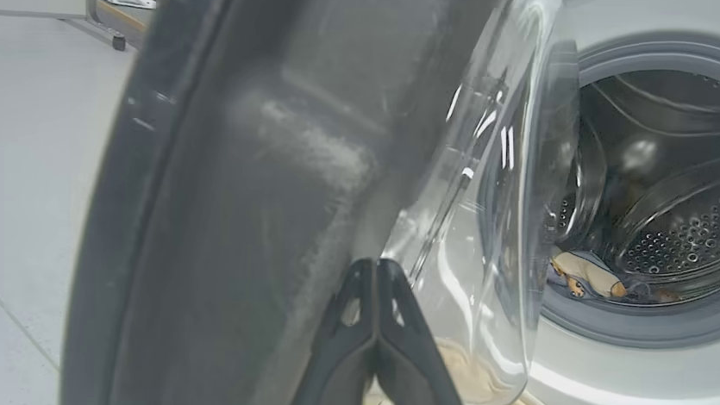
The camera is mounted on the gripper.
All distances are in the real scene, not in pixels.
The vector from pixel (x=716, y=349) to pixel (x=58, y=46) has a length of 6.6 feet.
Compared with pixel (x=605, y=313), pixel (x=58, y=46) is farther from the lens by 3.6 feet.
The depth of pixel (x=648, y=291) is 1.6 feet.
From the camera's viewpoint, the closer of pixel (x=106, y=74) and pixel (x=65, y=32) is pixel (x=106, y=74).
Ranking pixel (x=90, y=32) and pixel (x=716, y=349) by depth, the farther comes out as pixel (x=90, y=32).
